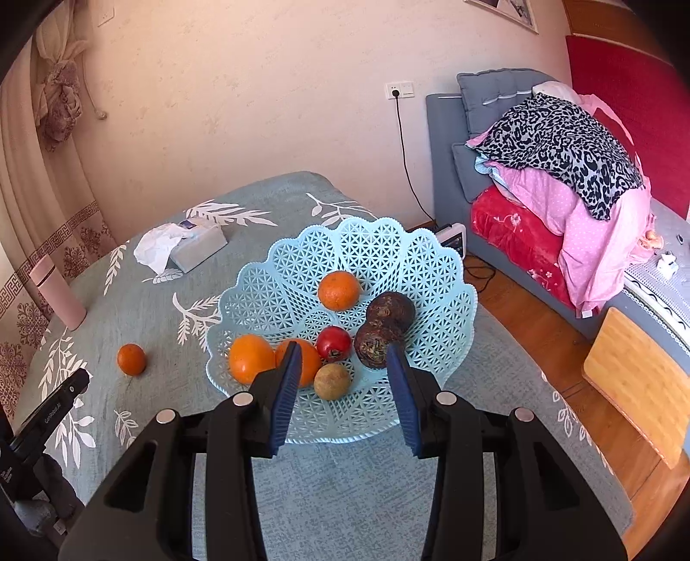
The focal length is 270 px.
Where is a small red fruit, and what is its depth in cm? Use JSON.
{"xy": [334, 343], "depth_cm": 20.3}
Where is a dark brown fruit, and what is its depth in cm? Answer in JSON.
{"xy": [389, 306], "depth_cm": 21.2}
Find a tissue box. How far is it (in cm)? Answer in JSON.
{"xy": [207, 238], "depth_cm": 38.0}
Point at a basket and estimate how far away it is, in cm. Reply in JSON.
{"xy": [274, 302], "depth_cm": 26.3}
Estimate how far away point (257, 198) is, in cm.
51.9
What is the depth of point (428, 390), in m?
0.083
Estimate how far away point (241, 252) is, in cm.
38.0
